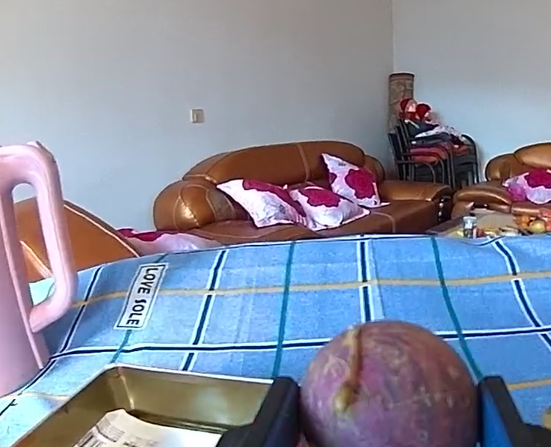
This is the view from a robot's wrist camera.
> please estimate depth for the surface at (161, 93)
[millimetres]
2660 millimetres
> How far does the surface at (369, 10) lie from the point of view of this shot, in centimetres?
413.4 centimetres
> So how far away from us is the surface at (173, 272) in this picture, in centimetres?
49.3 centimetres
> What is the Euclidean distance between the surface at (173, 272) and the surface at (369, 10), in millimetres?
4344 millimetres
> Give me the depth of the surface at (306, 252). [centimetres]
49.2 centimetres
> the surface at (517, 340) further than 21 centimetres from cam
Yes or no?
yes
